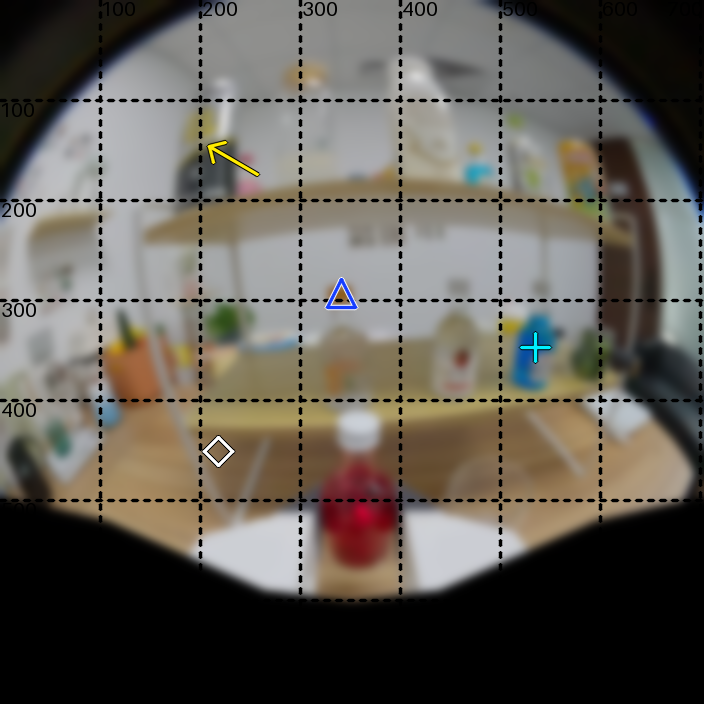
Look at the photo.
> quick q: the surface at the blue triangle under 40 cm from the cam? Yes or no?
yes
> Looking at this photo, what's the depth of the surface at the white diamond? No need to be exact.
40 cm
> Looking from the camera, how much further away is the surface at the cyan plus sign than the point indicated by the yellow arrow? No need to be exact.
6 cm
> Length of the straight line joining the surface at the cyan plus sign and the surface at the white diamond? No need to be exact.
47 cm
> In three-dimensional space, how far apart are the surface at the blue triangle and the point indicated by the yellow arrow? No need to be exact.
16 cm
